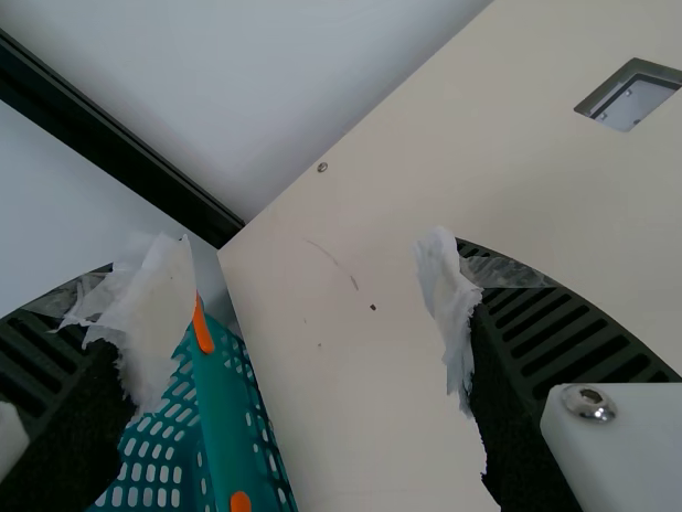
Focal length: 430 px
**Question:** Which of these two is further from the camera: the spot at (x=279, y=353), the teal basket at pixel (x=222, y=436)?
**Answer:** The spot at (x=279, y=353)

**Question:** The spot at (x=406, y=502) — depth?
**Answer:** Approximately 28.5 cm

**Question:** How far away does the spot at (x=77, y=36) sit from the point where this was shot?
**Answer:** Approximately 40.7 cm

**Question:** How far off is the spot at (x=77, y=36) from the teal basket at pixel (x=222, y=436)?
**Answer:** Approximately 39.3 cm

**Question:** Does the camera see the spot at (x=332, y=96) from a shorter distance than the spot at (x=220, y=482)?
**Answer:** No

